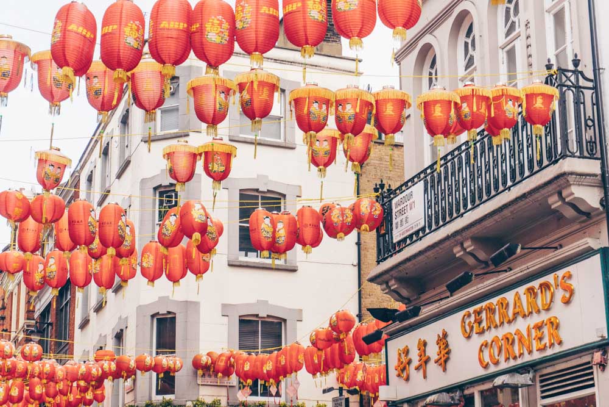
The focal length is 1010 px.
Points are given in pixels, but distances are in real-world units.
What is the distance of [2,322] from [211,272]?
36890 mm

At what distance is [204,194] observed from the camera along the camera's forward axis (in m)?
28.9

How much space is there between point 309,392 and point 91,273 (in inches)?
360

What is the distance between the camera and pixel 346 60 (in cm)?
3219

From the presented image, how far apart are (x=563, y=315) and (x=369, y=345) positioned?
30.2ft

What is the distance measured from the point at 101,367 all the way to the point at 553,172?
16.6 metres

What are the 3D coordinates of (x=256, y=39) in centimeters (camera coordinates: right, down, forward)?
(-65, -220, 1358)

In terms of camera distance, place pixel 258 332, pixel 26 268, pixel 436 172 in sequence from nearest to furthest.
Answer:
pixel 436 172 < pixel 26 268 < pixel 258 332

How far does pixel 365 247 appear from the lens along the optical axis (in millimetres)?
30750

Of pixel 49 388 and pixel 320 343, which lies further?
pixel 49 388

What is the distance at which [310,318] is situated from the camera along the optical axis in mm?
29453

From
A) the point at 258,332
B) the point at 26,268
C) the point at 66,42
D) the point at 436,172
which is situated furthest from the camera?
the point at 258,332

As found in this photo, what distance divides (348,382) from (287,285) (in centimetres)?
566

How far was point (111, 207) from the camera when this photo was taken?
18609mm

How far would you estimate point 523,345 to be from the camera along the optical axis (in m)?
14.4

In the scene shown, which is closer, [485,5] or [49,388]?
[485,5]

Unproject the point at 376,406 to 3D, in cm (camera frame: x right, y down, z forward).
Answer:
(164, 460, 2295)

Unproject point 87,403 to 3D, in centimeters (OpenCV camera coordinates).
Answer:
(-627, 575, 2922)

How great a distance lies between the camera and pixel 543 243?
47.3 feet

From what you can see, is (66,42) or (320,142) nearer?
(66,42)

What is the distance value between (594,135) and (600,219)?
118 cm

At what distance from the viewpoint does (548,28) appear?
50.5 ft

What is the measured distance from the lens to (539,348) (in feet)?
45.6
